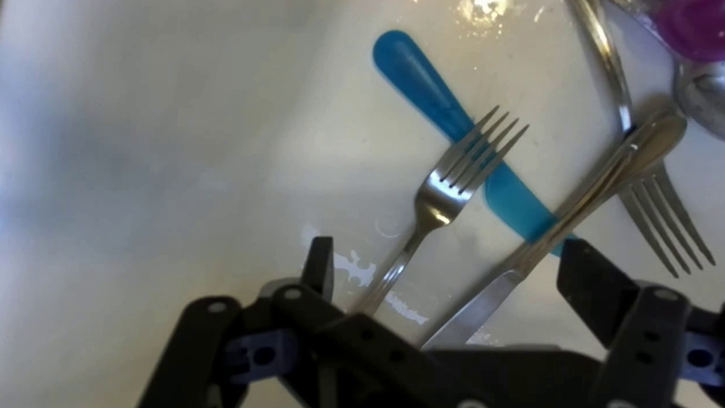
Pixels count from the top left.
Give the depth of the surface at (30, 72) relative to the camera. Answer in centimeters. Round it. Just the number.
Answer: 24
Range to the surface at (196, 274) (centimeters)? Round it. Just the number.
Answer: 26
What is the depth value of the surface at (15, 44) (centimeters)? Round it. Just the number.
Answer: 24
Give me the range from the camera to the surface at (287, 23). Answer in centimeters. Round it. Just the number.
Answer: 22
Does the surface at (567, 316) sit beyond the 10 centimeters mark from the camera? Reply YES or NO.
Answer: YES.
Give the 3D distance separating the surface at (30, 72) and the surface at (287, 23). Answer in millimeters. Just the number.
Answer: 151
